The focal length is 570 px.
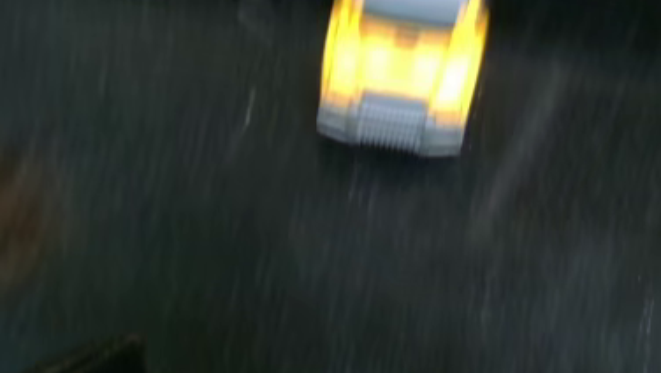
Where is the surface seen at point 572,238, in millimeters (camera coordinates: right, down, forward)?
(97, 21, 218)

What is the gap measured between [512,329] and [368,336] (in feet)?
0.17

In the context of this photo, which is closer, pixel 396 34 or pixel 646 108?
pixel 396 34

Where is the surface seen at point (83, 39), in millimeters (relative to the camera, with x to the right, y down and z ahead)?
(-109, -65, 266)

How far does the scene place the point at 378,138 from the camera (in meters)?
0.21

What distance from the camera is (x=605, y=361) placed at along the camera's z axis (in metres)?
0.20

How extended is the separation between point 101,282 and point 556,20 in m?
0.23

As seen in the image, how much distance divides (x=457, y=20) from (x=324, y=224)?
0.295 ft

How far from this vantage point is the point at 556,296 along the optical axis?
0.678ft

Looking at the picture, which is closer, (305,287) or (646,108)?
(305,287)

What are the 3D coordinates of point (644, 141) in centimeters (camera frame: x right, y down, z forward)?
(13.9, -2.0, 23.9)

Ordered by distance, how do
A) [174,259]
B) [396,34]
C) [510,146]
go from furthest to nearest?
[510,146] > [174,259] > [396,34]

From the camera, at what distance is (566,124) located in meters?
0.24

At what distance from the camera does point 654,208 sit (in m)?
0.22

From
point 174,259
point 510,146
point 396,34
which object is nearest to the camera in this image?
point 396,34

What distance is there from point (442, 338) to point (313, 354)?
4.6 centimetres

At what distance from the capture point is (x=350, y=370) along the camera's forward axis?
19.5 cm

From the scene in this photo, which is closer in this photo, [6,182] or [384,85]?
[384,85]

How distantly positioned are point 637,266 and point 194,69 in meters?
0.20

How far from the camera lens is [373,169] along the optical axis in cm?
23.3

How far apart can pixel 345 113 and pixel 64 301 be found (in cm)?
11.9

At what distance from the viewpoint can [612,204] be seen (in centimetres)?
22.5

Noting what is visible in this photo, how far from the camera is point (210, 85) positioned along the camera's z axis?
254 millimetres
